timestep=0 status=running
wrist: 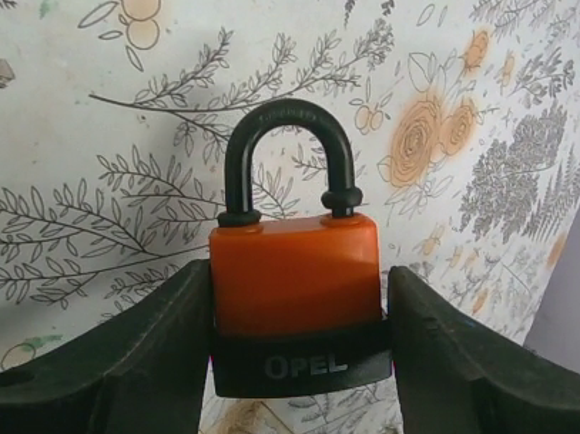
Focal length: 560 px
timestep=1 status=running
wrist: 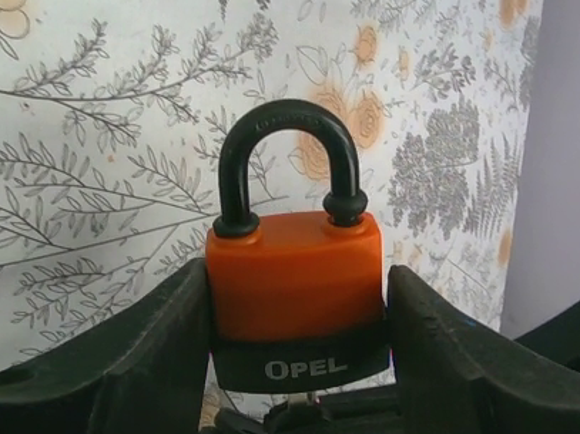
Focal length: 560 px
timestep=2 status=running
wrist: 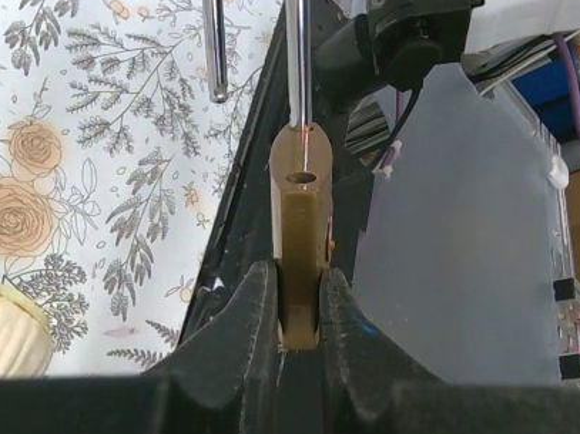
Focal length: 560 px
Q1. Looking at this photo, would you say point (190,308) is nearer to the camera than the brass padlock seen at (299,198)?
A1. no

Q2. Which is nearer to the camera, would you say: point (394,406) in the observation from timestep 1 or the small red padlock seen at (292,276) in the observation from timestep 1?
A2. small red padlock seen at (292,276) in the observation from timestep 1

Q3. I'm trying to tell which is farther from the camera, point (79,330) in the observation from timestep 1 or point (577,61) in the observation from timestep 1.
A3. point (577,61) in the observation from timestep 1

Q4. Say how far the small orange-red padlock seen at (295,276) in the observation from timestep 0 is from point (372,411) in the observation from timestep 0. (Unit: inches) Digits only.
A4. 9.5

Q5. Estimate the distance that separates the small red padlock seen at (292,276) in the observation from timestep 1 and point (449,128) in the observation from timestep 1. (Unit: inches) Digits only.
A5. 11.5

